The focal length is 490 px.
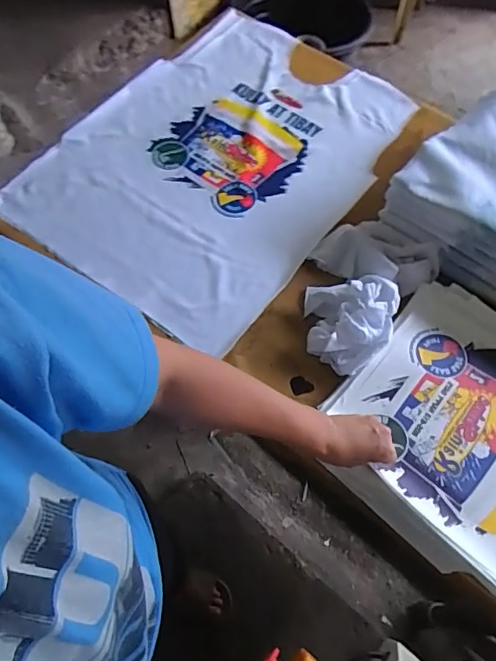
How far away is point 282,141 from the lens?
0.982 metres

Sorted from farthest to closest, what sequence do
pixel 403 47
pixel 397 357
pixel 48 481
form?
1. pixel 403 47
2. pixel 397 357
3. pixel 48 481

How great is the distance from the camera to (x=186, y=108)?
1.021 metres

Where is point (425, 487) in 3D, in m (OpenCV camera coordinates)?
(0.239, 0.211, 0.636)

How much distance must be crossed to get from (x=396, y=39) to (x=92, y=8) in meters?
1.364

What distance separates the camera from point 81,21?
221.8cm

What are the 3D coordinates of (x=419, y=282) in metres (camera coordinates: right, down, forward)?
(0.277, -0.074, 0.804)

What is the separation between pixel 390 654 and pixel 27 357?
1.532 ft

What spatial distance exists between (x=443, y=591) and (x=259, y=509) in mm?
516

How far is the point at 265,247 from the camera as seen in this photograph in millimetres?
859

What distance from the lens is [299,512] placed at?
132.9 cm

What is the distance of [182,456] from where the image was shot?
139.2 cm

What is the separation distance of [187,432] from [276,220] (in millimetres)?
774

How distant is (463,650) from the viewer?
102.7 cm

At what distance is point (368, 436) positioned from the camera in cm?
54.8

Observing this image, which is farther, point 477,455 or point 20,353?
point 477,455

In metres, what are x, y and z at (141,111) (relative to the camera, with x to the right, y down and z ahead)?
(-0.214, -0.433, 1.038)

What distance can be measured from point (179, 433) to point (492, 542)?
0.981 m

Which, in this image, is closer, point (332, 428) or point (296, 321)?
point (332, 428)

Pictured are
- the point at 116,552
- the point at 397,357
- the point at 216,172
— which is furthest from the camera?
the point at 216,172

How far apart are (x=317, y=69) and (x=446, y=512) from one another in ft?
2.943

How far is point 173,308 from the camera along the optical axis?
2.598ft

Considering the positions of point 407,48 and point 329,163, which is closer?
point 329,163
